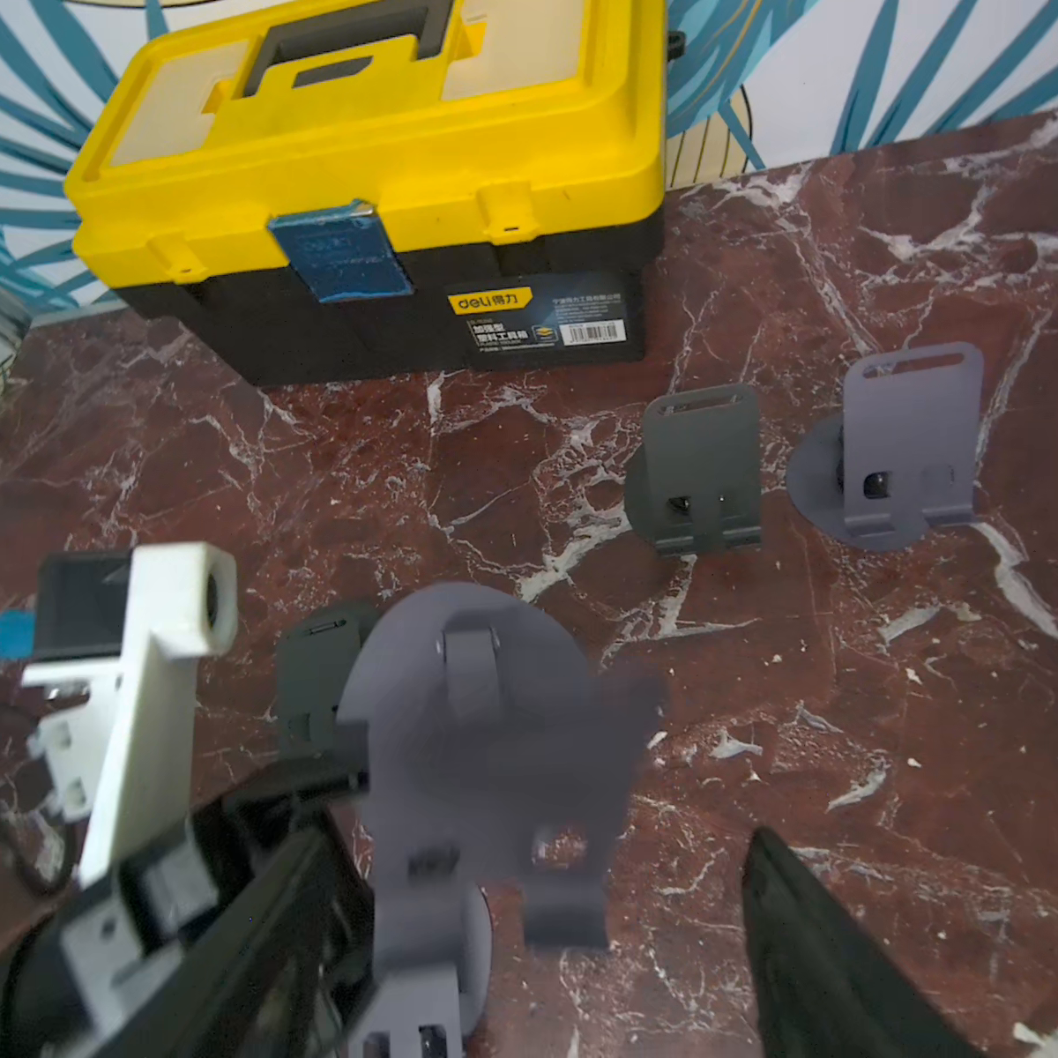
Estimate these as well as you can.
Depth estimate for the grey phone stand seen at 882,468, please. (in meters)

0.299 m

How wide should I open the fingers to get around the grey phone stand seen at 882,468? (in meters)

0.097 m

